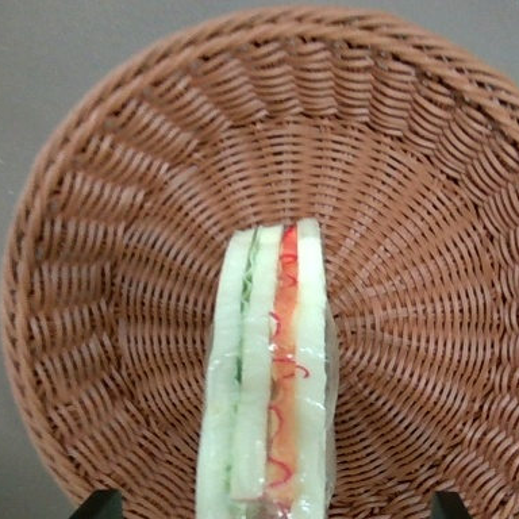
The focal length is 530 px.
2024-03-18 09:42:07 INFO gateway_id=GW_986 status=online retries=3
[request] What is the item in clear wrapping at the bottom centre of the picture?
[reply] A wrapped sandwich
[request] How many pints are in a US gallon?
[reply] Eight pints
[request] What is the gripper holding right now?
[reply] Nothing
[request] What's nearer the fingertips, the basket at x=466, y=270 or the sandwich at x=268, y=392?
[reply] That's the sandwich.
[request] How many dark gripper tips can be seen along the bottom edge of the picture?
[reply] There are two dark gripper tips.
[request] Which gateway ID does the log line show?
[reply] The gateway ID is GW_986.
